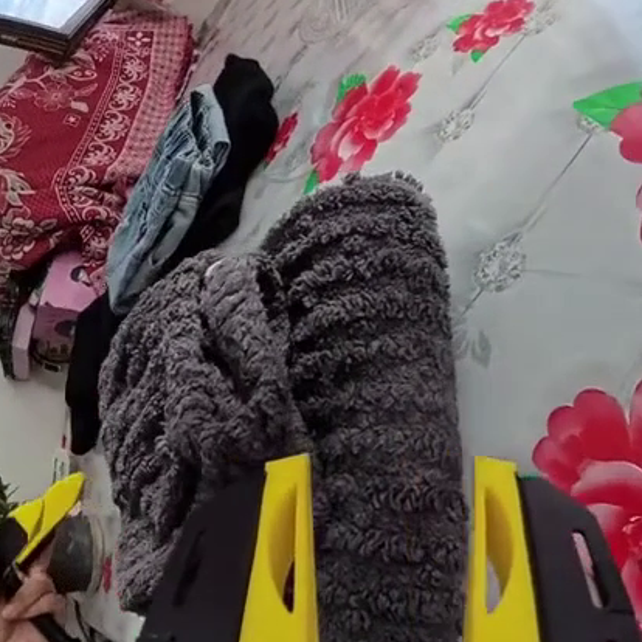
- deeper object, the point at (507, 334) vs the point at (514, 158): point at (514, 158)
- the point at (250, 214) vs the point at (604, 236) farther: point at (250, 214)
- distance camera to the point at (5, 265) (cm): 121.8
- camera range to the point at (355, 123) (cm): 50.4
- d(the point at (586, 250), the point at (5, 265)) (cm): 151.3
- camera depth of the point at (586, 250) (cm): 23.4
